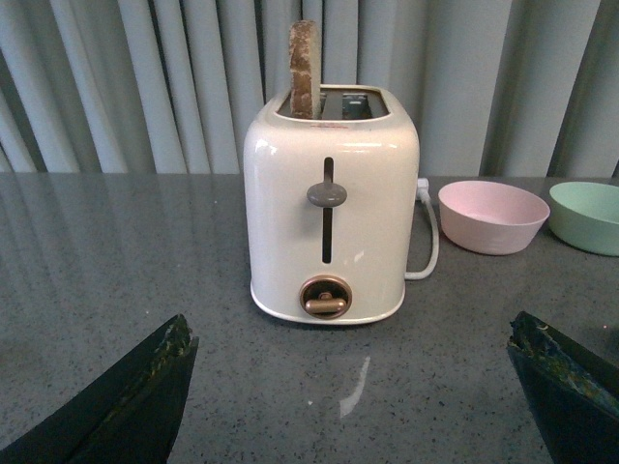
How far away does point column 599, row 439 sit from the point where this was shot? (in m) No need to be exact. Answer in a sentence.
Seen from the camera, point column 599, row 439 lies at a depth of 0.07 m.
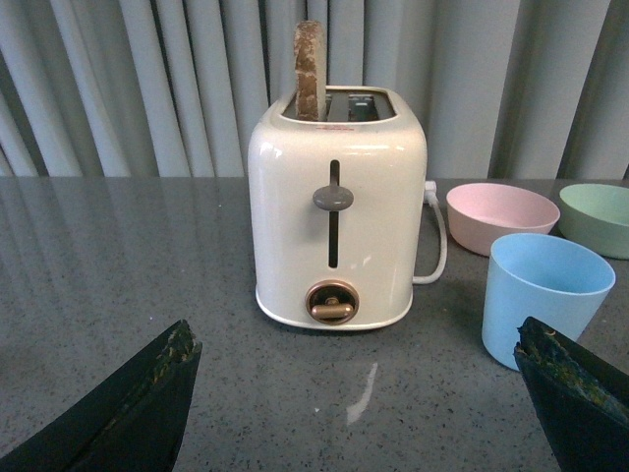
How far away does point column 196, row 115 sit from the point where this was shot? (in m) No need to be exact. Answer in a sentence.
Seen from the camera, point column 196, row 115 lies at a depth of 0.58 m.
